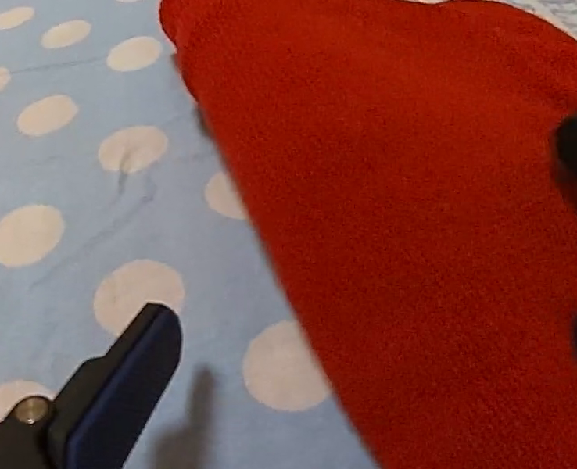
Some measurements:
Where in the image do you see a folded red knitted garment, and how far from the camera (in centimetres)? Answer: (464, 232), 12 centimeters
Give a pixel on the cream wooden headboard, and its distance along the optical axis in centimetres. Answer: No cream wooden headboard in view, so I can't say.
